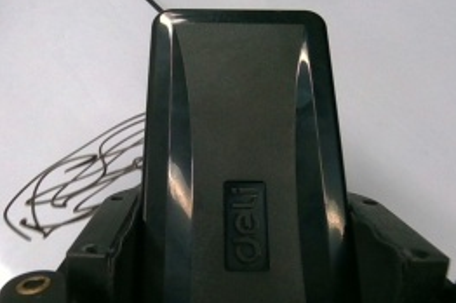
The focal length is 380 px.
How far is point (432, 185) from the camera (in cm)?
17.1
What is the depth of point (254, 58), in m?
0.087
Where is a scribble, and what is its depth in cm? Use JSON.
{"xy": [80, 183], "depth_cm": 17.7}
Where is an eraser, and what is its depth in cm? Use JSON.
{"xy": [241, 188], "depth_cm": 8.1}
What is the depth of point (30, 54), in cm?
21.2
